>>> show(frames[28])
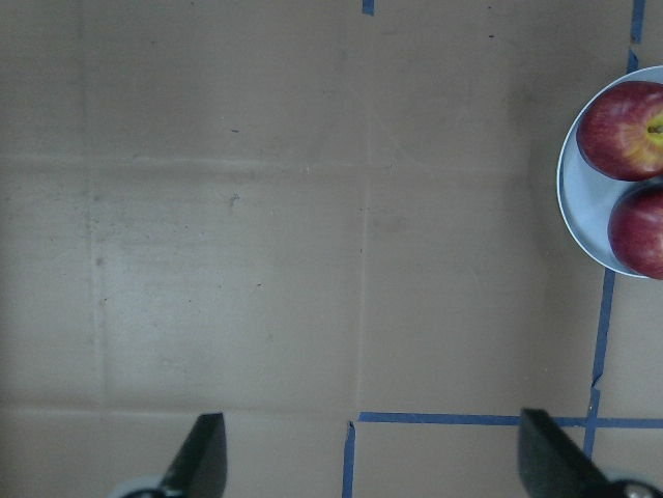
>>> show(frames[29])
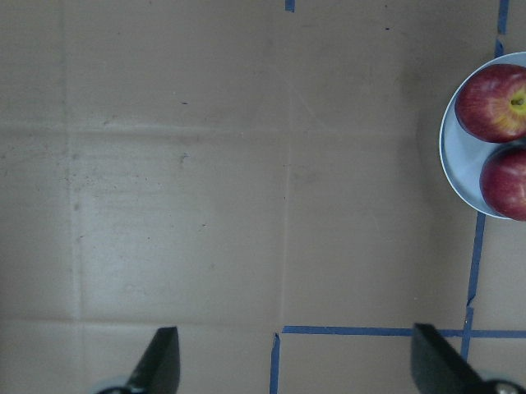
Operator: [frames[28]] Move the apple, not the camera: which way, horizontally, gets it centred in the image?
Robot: left
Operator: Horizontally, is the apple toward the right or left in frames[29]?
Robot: right
